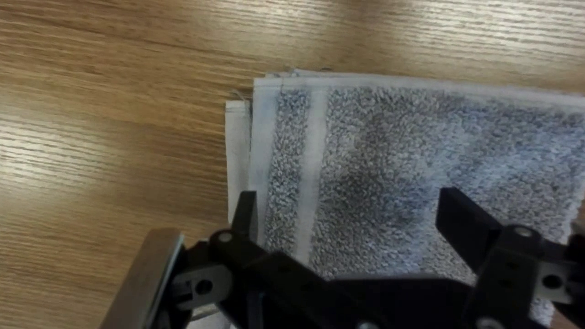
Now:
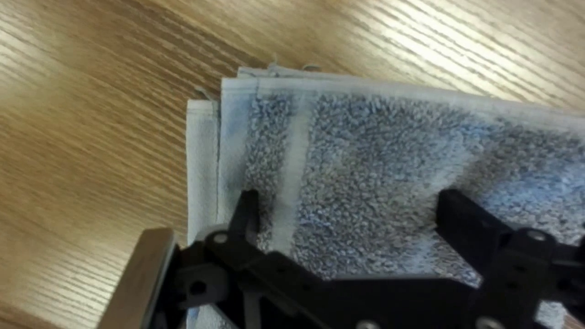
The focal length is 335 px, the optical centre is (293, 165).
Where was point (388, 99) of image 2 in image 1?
moved
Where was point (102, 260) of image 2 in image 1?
out of view
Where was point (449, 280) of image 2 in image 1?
on the gripper
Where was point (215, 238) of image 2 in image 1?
on the gripper
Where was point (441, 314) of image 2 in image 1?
on the gripper
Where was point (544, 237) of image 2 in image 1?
on the gripper
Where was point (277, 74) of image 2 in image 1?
moved
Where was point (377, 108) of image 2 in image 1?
moved
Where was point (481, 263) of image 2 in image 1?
on the gripper
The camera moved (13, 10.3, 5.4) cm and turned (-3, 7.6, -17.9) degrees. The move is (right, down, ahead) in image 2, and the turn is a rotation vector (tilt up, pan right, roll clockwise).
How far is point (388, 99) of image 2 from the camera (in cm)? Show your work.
Match in image 1: it moved, so can't triangulate
Depth ≈ 14.2 cm
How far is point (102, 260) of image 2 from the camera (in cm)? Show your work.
Match in image 1: out of view, so can't triangulate
Depth ≈ 17.1 cm
